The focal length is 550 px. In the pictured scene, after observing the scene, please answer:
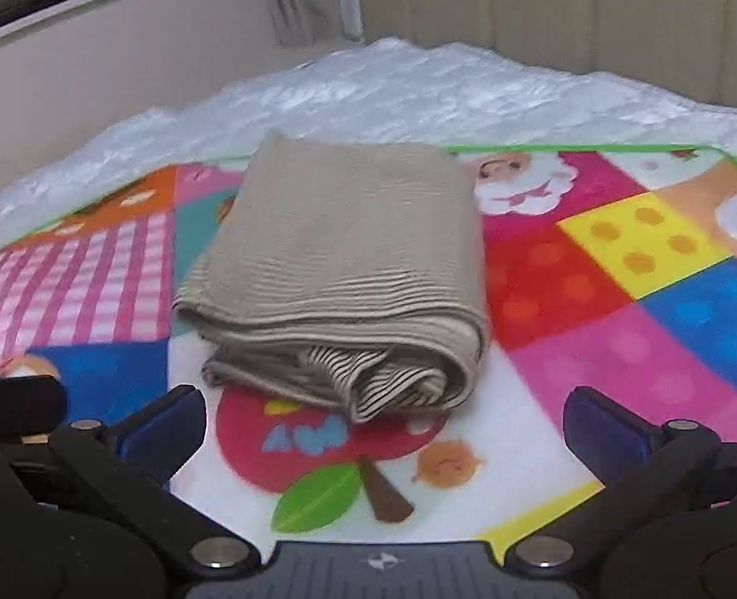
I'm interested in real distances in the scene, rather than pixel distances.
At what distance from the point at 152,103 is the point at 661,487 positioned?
174.3 cm

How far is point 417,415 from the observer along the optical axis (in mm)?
272

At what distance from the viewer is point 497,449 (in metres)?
0.25

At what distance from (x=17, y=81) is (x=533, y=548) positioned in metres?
1.73

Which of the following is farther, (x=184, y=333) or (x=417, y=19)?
(x=417, y=19)

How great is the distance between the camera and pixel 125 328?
1.157 ft

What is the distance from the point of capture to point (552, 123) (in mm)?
544

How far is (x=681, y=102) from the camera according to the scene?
0.55 m

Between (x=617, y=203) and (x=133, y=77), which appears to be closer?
(x=617, y=203)

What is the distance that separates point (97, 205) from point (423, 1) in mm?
634

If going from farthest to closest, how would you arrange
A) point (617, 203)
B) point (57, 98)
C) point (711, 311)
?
point (57, 98) → point (617, 203) → point (711, 311)

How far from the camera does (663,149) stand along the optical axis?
436 millimetres

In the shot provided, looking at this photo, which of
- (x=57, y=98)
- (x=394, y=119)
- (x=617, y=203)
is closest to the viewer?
(x=617, y=203)

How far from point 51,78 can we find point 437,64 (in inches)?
47.62

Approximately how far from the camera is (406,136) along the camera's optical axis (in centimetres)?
56.2

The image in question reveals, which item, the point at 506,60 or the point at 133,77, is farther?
the point at 133,77

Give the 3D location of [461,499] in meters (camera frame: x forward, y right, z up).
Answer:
(0.231, 0.040, -0.088)

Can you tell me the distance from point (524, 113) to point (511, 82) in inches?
4.48

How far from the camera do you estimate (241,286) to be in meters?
0.27

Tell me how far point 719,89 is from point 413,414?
1.794 ft

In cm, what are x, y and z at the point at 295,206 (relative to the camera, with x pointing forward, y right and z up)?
(31.2, -4.2, 5.3)

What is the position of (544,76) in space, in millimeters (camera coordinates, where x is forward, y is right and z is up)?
(661, 231, 292)

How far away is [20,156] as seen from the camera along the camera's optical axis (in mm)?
1371
